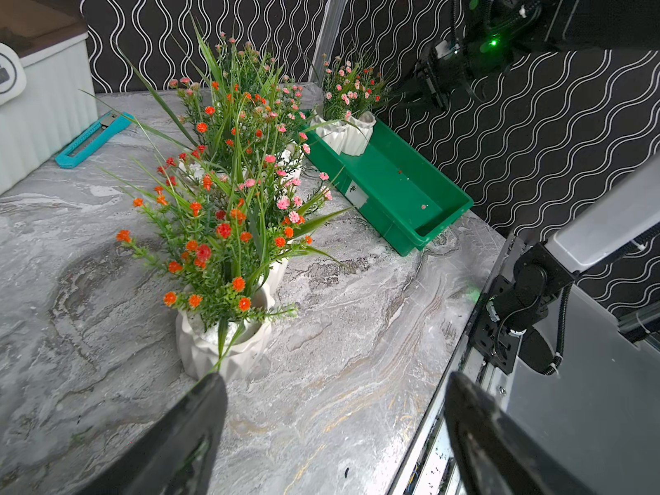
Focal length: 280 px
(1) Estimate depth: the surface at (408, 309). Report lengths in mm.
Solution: 437 mm
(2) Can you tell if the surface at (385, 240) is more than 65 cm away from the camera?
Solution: nope
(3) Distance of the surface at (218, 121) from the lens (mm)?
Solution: 332 mm
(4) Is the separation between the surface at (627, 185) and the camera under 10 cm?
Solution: nope
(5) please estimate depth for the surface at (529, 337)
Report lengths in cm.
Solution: 48.2 cm
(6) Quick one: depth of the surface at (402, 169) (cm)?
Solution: 68.7 cm
